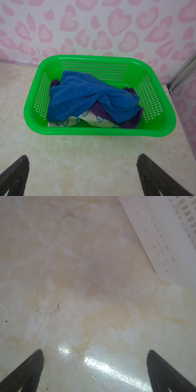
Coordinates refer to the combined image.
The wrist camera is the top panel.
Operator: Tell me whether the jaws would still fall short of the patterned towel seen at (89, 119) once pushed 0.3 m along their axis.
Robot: No
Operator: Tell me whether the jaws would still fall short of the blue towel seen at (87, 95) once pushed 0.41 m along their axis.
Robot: No
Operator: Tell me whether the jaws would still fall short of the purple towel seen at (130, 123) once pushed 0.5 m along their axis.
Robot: No
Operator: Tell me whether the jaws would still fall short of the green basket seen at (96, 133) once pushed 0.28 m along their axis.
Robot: No
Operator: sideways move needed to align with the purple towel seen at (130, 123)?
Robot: Right: 6 in
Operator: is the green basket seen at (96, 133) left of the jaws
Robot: No
